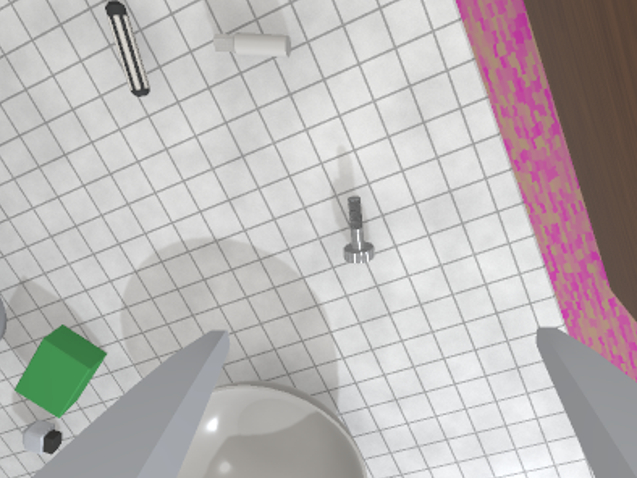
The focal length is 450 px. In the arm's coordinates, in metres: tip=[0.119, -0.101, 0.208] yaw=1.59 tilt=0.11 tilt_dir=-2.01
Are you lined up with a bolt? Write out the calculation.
Bolt: at (359, 246)
Spot straight below the gripper: (407, 178)
Offset right in the picture ~ -0.036 m
Offset up in the picture ~ -0.049 m
Picture right, in the arm's axes = (cos(yaw), sin(yaw)) = (cos(1.59), sin(1.59)) = (-0.019, 1.000)
Picture up, in the arm's axes = (-sin(yaw), cos(yaw)) = (-1.000, -0.019)
Move = offset right * picture right + offset up * picture up = -0.036 * (-0.019, 1.000) + (-0.049) * (-1.000, -0.019) = (0.050, -0.035) m
Goal = tip + move = (0.119, -0.101) + (0.050, -0.035) = (0.169, -0.136) m
Distance to move = sqrt(0.050**2 + (-0.035)**2) = 0.061 m
Lined up (within 0.02 m)? 0.061 >= 0.02, so no
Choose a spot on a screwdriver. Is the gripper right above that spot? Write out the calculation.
Screwdriver: at (122, 33)
Spot straight below the gripper: (407, 178)
Offset right in the picture ~ -0.201 m
Offset up in the picture ~ 0.107 m
Picture right, in the arm's axes = (cos(yaw), sin(yaw)) = (cos(1.59), sin(1.59)) = (-0.019, 1.000)
Picture up, in the arm's axes = (-sin(yaw), cos(yaw)) = (-1.000, -0.019)
Move = offset right * picture right + offset up * picture up = -0.201 * (-0.019, 1.000) + 0.107 * (-1.000, -0.019) = (-0.103, -0.203) m
Goal = tip + move = (0.119, -0.101) + (-0.103, -0.203) = (0.016, -0.304) m
Distance to move = sqrt((-0.103)**2 + (-0.203)**2) = 0.228 m
Lined up (within 0.02 m)? 0.228 >= 0.02, so no
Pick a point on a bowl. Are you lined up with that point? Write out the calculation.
Bowl: at (272, 469)
Spot straight below the gripper: (407, 178)
Offset right in the picture ~ -0.131 m
Offset up in the picture ~ -0.294 m
Picture right, in the arm's axes = (cos(yaw), sin(yaw)) = (cos(1.59), sin(1.59)) = (-0.019, 1.000)
Picture up, in the arm's axes = (-sin(yaw), cos(yaw)) = (-1.000, -0.019)
Move = offset right * picture right + offset up * picture up = -0.131 * (-0.019, 1.000) + (-0.294) * (-1.000, -0.019) = (0.296, -0.125) m
Goal = tip + move = (0.119, -0.101) + (0.296, -0.125) = (0.415, -0.226) m
Distance to move = sqrt(0.296**2 + (-0.125)**2) = 0.321 m
Lined up (within 0.02 m)? 0.321 >= 0.02, so no
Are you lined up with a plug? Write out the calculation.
Plug: at (254, 44)
Spot straight below the gripper: (407, 178)
Offset right in the picture ~ -0.105 m
Offset up in the picture ~ 0.097 m
Picture right, in the arm's axes = (cos(yaw), sin(yaw)) = (cos(1.59), sin(1.59)) = (-0.019, 1.000)
Picture up, in the arm's axes = (-sin(yaw), cos(yaw)) = (-1.000, -0.019)
Move = offset right * picture right + offset up * picture up = -0.105 * (-0.019, 1.000) + 0.097 * (-1.000, -0.019) = (-0.095, -0.107) m
Goal = tip + move = (0.119, -0.101) + (-0.095, -0.107) = (0.024, -0.208) m
Distance to move = sqrt((-0.095)**2 + (-0.107)**2) = 0.143 m
Lined up (within 0.02 m)? 0.143 >= 0.02, so no
